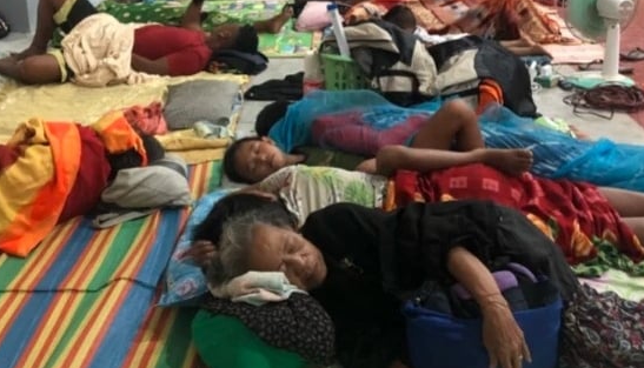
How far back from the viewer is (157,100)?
3.80 metres

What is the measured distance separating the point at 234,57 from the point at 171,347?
2.45 metres

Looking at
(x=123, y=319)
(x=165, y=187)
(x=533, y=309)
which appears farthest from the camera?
(x=165, y=187)

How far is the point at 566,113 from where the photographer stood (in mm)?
3690

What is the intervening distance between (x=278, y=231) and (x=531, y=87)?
1932mm

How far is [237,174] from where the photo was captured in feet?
9.33

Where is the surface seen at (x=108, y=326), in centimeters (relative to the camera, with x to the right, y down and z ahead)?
(-55, 37, 223)

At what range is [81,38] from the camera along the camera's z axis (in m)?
4.19

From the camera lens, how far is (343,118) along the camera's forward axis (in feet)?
9.75

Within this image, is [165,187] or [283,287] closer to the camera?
[283,287]

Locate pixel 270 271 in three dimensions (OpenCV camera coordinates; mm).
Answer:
(-120, 201, 1997)

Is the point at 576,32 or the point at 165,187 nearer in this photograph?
the point at 165,187

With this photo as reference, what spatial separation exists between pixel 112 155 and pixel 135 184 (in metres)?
0.15

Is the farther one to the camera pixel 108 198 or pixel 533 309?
pixel 108 198

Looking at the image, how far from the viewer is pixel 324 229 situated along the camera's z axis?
6.90 ft

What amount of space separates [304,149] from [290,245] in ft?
3.23

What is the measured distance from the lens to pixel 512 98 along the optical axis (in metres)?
3.32

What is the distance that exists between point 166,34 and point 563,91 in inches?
76.9

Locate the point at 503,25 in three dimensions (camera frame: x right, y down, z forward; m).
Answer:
(0.97, -0.85, 4.60)

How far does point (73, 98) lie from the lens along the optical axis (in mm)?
3968

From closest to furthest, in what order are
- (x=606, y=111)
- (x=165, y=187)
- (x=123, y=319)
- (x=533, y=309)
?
(x=533, y=309), (x=123, y=319), (x=165, y=187), (x=606, y=111)

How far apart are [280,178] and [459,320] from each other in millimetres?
881

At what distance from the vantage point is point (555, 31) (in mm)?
4678
